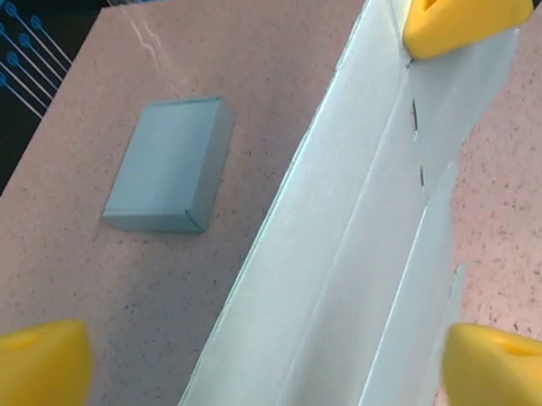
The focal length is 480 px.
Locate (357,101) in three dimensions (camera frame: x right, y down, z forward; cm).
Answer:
(2.4, -2.8, 13.2)

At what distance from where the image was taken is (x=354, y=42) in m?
0.13

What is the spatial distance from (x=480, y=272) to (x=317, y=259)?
12.45 inches

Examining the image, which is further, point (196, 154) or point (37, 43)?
point (37, 43)

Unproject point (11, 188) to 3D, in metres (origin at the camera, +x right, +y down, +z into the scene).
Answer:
(-0.347, -0.020, 0.631)

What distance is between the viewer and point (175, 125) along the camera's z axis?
536mm

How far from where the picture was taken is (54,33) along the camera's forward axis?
2.310 feet

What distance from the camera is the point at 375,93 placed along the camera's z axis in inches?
5.53

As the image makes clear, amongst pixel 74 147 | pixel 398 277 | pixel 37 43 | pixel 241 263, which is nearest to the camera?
pixel 398 277

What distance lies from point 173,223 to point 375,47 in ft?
1.28

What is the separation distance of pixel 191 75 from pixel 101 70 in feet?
0.54

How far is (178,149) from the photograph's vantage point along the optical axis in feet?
1.69

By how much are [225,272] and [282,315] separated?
35.8cm

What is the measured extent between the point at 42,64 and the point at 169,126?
0.29m

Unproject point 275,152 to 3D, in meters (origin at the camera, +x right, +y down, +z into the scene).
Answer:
(0.005, -0.056, 0.529)

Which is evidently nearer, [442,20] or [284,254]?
[284,254]

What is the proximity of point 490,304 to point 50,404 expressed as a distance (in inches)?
14.77

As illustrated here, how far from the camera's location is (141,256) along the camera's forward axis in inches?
20.19

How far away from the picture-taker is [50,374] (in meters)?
0.08

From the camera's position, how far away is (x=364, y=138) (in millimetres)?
141

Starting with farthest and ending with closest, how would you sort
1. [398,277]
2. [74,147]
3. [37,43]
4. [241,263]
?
[37,43] > [74,147] > [241,263] > [398,277]

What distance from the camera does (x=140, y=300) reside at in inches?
19.11

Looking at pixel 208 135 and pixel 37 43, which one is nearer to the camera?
pixel 208 135
